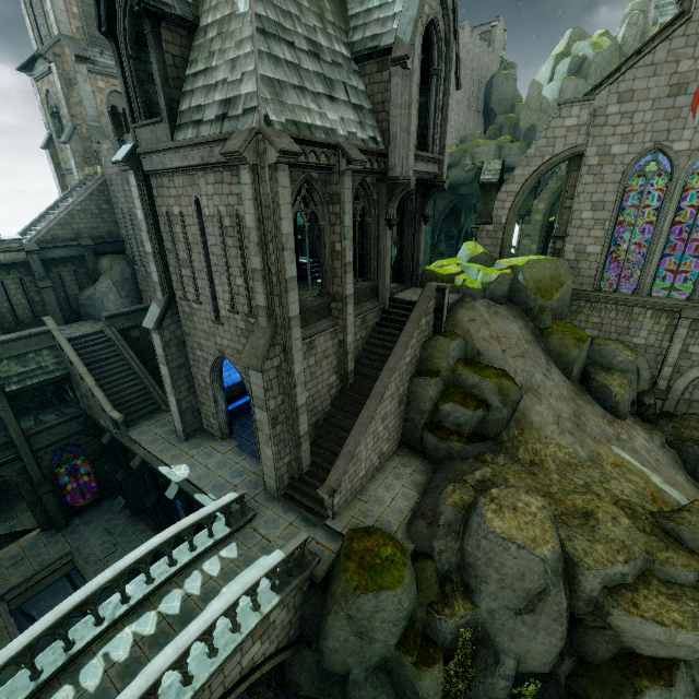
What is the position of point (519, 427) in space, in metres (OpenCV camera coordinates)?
(7.44, 3.42, 15.30)

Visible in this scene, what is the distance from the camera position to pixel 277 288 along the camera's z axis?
11016 millimetres

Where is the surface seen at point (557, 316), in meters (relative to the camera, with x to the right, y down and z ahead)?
(11.11, -1.78, 18.66)

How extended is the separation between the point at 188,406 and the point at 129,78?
13305mm

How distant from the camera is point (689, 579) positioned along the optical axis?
9.95 metres

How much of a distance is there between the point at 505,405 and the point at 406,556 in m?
7.48

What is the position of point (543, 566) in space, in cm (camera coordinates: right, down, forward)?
(533, 596, 961)

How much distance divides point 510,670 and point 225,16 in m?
22.0

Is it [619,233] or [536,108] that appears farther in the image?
[536,108]

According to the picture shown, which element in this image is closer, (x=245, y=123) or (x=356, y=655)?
(x=245, y=123)

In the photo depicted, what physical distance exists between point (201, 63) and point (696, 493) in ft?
82.4

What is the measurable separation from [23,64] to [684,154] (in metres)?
40.2

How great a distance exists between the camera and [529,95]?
3703 cm

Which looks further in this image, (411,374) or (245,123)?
(411,374)

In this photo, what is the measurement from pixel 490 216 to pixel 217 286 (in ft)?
53.4

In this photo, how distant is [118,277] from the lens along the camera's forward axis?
2281cm

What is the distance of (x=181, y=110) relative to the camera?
11.7 metres

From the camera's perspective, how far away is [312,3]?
41.1 ft

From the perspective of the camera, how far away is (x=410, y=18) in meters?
12.5

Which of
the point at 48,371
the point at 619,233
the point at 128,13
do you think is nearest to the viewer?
the point at 128,13

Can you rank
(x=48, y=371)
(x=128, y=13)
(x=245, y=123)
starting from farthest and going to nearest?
1. (x=48, y=371)
2. (x=128, y=13)
3. (x=245, y=123)

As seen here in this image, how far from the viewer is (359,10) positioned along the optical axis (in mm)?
13820

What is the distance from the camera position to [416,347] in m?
15.8
